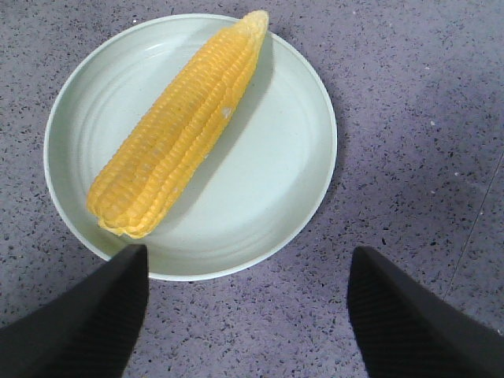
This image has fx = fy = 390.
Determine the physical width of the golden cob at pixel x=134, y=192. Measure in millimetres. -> 45 mm.
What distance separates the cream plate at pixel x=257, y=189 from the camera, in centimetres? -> 27.2 cm.
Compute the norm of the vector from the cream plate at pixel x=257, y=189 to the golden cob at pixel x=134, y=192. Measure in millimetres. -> 86 mm.
